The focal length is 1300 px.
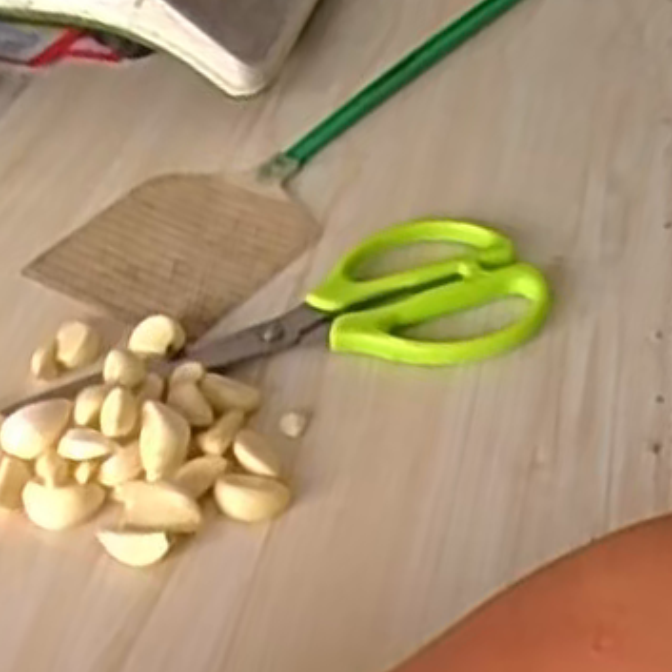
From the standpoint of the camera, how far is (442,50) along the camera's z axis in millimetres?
786

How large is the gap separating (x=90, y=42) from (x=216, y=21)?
0.12 meters

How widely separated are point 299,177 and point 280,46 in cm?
11.9

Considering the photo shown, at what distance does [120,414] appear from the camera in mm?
507

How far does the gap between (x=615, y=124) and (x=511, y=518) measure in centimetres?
31.1

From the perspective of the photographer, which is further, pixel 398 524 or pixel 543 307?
pixel 543 307

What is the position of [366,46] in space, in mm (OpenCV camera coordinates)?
(20, -186, 833)

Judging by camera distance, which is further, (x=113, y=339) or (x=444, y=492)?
(x=113, y=339)

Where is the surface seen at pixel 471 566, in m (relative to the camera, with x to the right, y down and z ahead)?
(0.050, 0.085, 0.489)

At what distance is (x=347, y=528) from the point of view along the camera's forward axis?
0.50 meters

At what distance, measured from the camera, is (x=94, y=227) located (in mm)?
658

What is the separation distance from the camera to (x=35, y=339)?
1.949 ft

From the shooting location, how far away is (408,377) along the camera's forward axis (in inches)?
22.24

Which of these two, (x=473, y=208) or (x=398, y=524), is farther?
(x=473, y=208)

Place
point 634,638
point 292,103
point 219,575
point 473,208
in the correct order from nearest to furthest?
point 634,638 → point 219,575 → point 473,208 → point 292,103

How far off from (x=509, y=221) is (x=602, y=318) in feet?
0.27

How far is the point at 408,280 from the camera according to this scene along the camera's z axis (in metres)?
0.60

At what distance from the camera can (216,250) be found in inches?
25.27

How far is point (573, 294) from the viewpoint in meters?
0.61

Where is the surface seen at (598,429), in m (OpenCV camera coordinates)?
(0.107, 0.038, 0.537)

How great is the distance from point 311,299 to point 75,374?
11.1cm

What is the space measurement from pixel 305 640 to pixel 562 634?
12.0 centimetres

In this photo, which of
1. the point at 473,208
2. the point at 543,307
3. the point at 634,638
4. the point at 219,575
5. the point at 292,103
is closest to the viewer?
the point at 634,638
